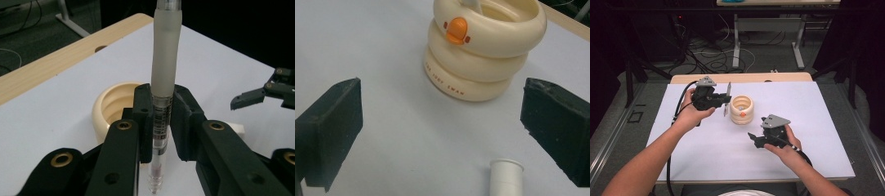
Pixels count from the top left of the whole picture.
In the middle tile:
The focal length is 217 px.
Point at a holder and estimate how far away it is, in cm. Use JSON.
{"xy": [482, 37], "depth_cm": 16.3}
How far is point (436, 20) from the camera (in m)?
0.189
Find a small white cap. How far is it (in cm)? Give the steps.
Pixel: (506, 177)
Opposite edges: (490, 177), (522, 177)
Span in pixels = 522 - 490 = 32 px
True span: about 2.3 cm
Depth = focal length * true span / span in pixels = 217 * 2.3 / 32 = 15.6 cm
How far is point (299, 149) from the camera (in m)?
0.065
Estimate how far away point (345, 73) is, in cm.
23.5
